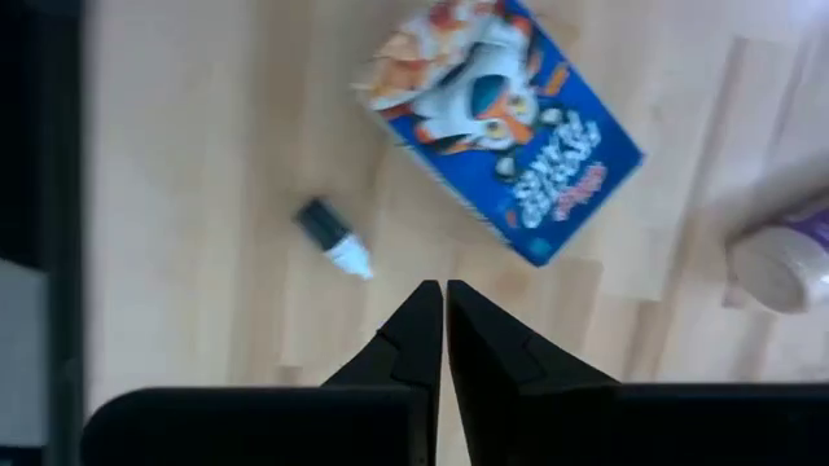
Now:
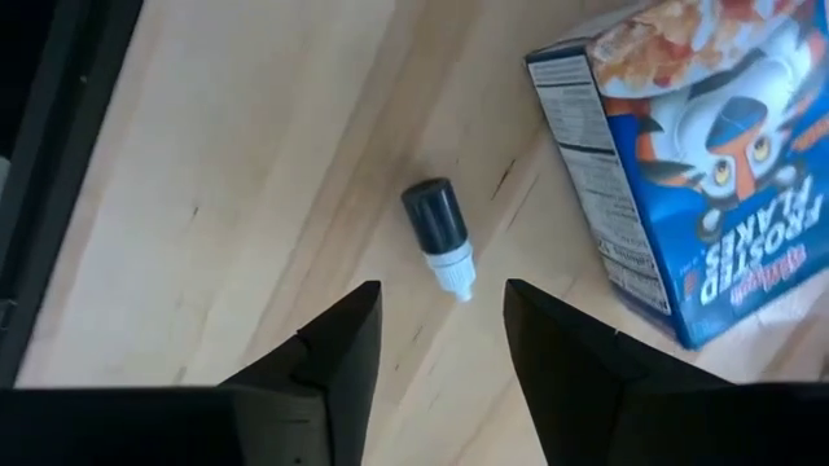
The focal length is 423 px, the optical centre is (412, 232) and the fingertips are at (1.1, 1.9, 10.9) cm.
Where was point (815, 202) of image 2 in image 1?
[589, 127]
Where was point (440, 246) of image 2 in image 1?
[329, 244]
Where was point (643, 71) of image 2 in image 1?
[396, 86]
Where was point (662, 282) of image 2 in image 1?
[491, 222]
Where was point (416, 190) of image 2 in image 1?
[303, 210]
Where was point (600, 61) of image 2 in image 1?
[362, 90]
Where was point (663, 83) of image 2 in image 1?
[414, 88]
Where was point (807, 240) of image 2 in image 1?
[600, 156]
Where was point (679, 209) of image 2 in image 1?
[473, 166]
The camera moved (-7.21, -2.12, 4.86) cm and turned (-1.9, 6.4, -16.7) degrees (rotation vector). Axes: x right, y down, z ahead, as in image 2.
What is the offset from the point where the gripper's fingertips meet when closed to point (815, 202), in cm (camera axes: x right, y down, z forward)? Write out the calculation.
Match in image 1: (589, 127)
Lens distortion: small
Corrected for the turn = (589, 127) rotated by (1.9, -6.4, 16.7) degrees = (561, 164)
Disparity in x = 561 - 815 = -254 px
Pixels from centre = 561 - 412 = 149 px
Depth = (focal length * move right - pixels from centre * move ahead) / disparity = (423 * (-7.21) - 149 * 4.86) / (-254) = (-3049.83 - 724.14) / (-254) = -3773.97 / (-254) = 14.9 cm
Right of the camera ~ 14.4 cm
Down from the camera ~ -1.0 cm
Offset = (right, down, depth) - fingertips = (14.4, -1.0, 14.9) - (1.1, 1.9, 10.9) = (13.3, -2.9, 4.0) cm
Between the fingers? no
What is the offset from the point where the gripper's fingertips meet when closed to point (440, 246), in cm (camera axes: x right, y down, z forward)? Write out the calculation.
Match in image 1: (329, 244)
Lens distortion: small
Corrected for the turn = (329, 244) rotated by (1.9, -6.4, 16.7) degrees = (281, 198)
Disparity in x = 281 - 440 = -159 px
Pixels from centre = 281 - 412 = -131 px
Depth = (focal length * move right - pixels from centre * move ahead) / disparity = (423 * (-7.21) - (-131) * 4.86) / (-159) = (-3049.83 - (-636.66)) / (-159) = -2413.17 / (-159) = 15.2 cm
Right of the camera = (x - centre x) * depth / focal length = (440 - 412) * 15.2 / 423 = 1.0 cm
Down from the camera = (y - centre y) * depth / focal length = (246 - 232) * 15.2 / 423 = 0.5 cm
Offset = (right, down, depth) - fingertips = (1.0, 0.5, 15.2) - (1.1, 1.9, 10.9) = (-0.1, -1.4, 4.3) cm
Between the fingers? no
